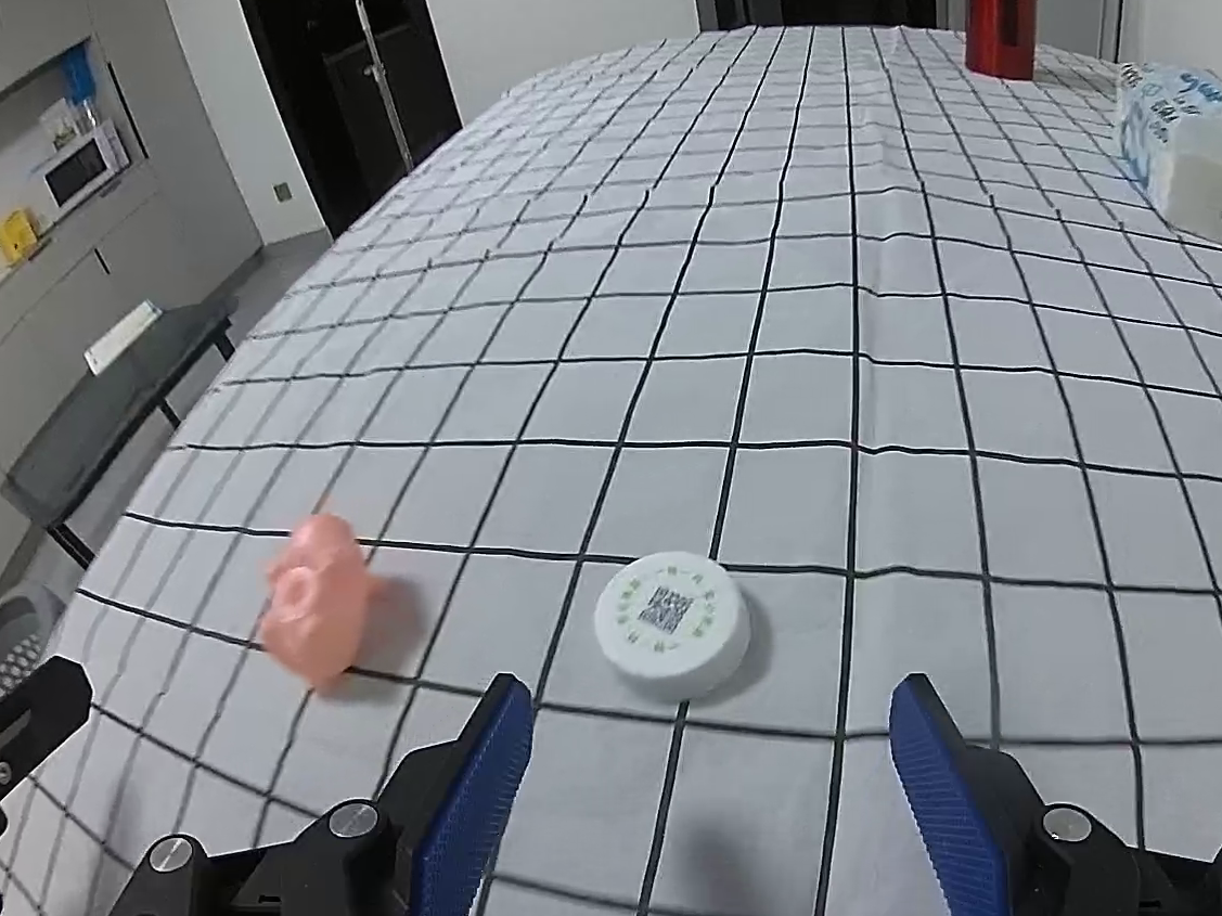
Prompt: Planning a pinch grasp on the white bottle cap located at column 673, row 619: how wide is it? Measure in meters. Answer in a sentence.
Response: To grasp the white bottle cap located at column 673, row 619, the gripper must open about 0.039 meters.

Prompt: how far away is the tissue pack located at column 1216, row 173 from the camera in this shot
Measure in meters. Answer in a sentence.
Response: Along the camera's viewing axis, the tissue pack located at column 1216, row 173 is 0.251 meters out.

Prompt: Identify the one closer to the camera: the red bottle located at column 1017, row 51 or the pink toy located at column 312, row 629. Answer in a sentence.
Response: Comparing how far the red bottle located at column 1017, row 51 and the pink toy located at column 312, row 629 are from the camera, the nearer is the pink toy.

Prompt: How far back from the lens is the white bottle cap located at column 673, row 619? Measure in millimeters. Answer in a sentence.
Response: The distance between the lens and the white bottle cap located at column 673, row 619 is 163 millimeters.

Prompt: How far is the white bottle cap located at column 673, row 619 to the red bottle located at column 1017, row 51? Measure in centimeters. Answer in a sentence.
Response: Measured in 3D, the distance from the white bottle cap located at column 673, row 619 to the red bottle located at column 1017, row 51 is 65.7 centimeters.

